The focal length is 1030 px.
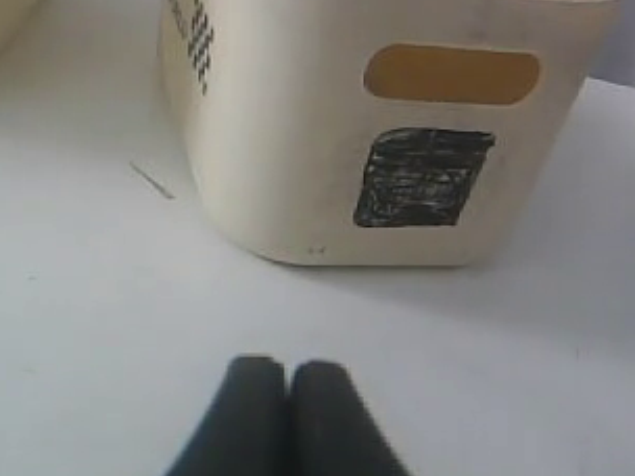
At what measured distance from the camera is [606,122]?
66.8 cm

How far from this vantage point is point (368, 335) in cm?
43.3

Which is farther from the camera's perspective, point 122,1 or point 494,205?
point 122,1

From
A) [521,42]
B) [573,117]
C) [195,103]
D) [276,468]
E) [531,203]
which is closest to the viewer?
[276,468]

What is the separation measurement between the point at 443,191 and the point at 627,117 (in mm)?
285

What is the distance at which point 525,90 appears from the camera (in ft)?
1.37

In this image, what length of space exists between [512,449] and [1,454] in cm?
18.4

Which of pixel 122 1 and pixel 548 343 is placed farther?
pixel 122 1

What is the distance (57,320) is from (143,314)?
0.110 ft

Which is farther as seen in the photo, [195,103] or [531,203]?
[531,203]

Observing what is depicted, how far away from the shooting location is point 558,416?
1.365ft

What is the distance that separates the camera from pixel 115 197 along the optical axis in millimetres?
476

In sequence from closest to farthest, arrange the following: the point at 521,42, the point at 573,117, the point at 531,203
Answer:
the point at 521,42
the point at 531,203
the point at 573,117

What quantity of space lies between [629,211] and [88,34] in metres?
0.33

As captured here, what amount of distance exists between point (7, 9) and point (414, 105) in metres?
0.26

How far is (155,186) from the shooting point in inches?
19.34

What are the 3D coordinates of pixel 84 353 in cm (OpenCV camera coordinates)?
(-8.7, 4.3, 38.6)

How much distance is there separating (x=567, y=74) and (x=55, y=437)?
238 millimetres

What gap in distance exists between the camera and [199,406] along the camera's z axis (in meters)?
0.38

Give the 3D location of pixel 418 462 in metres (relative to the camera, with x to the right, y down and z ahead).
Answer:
(0.036, 0.079, 0.377)

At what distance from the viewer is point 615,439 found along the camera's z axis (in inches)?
16.21

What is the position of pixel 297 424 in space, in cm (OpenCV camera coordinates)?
(-0.2, 1.8, 10.0)

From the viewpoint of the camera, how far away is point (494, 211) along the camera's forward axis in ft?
1.50
